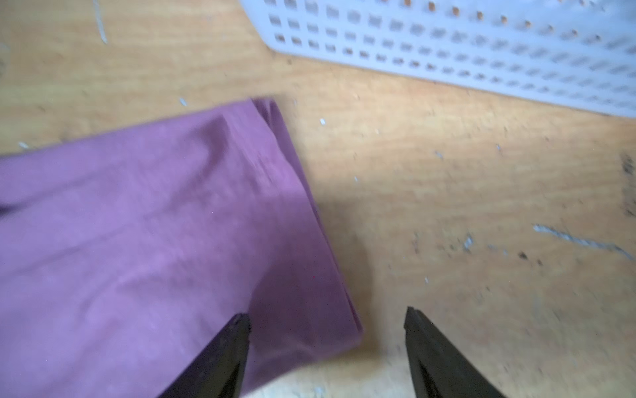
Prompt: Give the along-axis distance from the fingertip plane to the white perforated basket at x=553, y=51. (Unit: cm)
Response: about 6.8 cm

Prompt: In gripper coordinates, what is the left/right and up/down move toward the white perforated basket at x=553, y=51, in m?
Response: 0.116 m to the right and 0.099 m up

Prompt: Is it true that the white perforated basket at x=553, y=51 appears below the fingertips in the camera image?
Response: no

